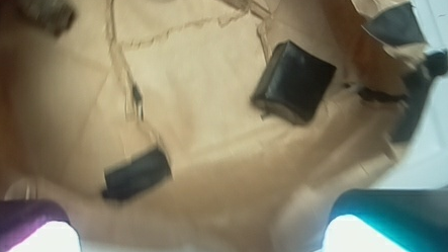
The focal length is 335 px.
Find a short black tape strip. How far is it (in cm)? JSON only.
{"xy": [137, 172], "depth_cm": 25.0}
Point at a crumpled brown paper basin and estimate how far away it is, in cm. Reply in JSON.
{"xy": [187, 191], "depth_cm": 23.7}
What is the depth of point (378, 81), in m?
0.215
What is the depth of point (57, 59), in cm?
25.2
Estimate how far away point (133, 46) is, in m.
0.254
